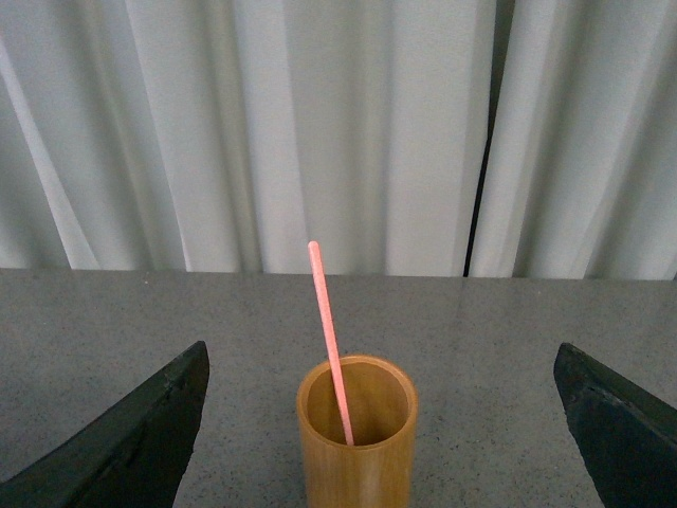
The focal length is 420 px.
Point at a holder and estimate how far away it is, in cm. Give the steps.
Pixel: (355, 471)
Endpoints: (300, 431), (415, 431)
Size in the image = 415 − 300 = 115 px
Actual size ≈ 7.2 cm
Distance from the camera = focal length × actual size ÷ size in the image = 420 × 7.2 ÷ 115 = 26.3 cm
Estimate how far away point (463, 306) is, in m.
0.587
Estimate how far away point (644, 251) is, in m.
0.628
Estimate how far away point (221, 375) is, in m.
0.481
